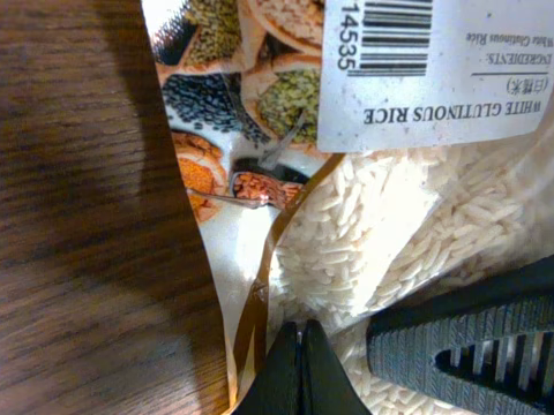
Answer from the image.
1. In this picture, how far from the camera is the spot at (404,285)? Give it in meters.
It's roughly 0.087 m from the lens.
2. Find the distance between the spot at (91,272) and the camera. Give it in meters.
It's roughly 0.071 m from the lens.
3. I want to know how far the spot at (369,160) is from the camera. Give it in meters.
0.074 m.
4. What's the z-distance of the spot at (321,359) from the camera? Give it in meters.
Looks like 0.074 m.
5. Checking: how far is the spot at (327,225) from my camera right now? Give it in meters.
I'd say 0.079 m.
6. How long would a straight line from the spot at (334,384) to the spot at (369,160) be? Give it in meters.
approx 0.042 m
